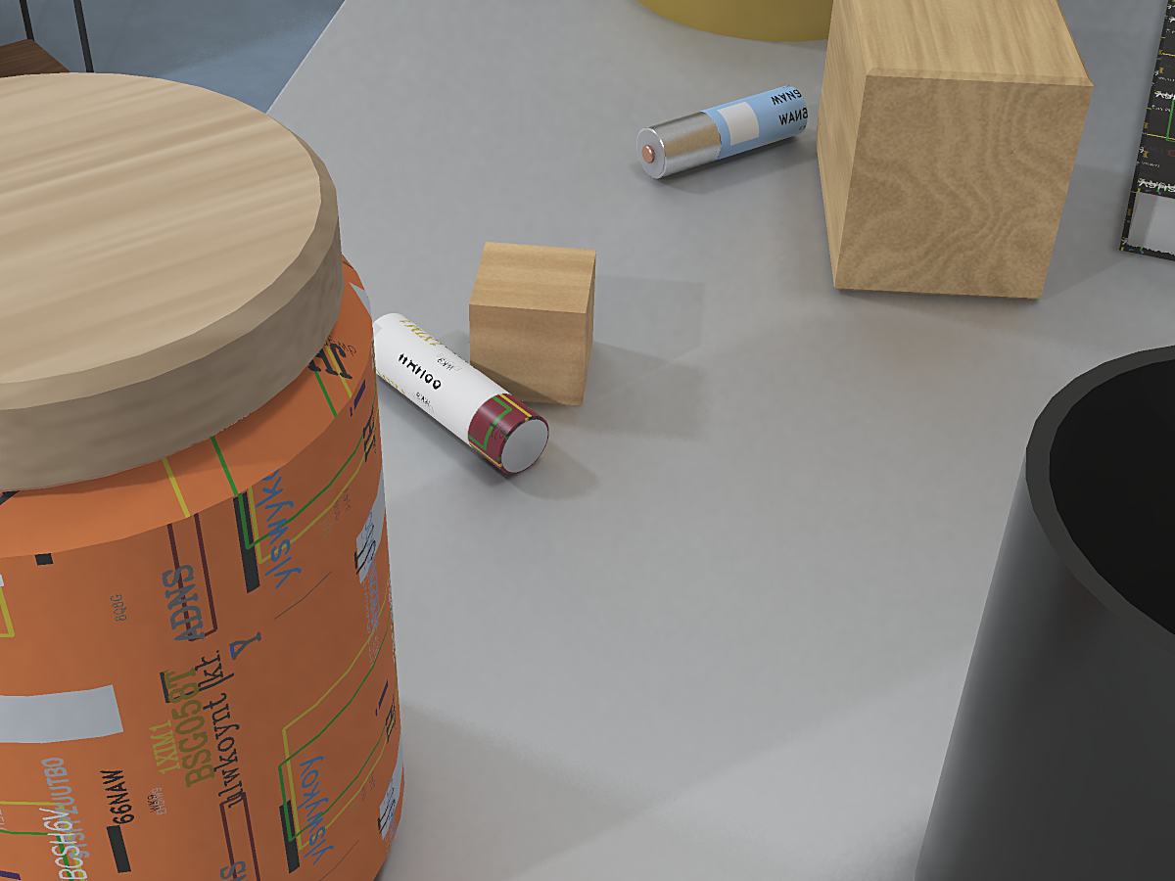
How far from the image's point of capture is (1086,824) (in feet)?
0.673

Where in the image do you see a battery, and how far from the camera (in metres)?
(458, 394), 0.345 metres

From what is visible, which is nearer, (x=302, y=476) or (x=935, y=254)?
(x=302, y=476)

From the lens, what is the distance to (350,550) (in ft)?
0.703

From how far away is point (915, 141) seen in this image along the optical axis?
0.375m

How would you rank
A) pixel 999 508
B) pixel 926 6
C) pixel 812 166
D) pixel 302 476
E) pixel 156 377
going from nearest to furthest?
1. pixel 156 377
2. pixel 302 476
3. pixel 999 508
4. pixel 926 6
5. pixel 812 166

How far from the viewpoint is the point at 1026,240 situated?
1.280ft

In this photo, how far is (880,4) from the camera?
0.391 metres

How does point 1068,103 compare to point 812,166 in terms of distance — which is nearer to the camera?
point 1068,103

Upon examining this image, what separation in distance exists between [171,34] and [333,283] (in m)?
1.986

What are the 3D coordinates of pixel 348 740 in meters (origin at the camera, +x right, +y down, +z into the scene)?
(-0.035, 0.043, 0.232)

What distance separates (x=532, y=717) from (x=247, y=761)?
8.7 cm

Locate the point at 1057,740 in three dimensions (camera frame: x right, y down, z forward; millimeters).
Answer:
(60, 38, 204)

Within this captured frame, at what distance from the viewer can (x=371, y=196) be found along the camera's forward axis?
432 mm

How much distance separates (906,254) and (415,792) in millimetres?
191

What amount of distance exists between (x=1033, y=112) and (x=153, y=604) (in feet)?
0.836

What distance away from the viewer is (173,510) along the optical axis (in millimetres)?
184

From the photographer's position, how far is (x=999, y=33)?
0.381 meters
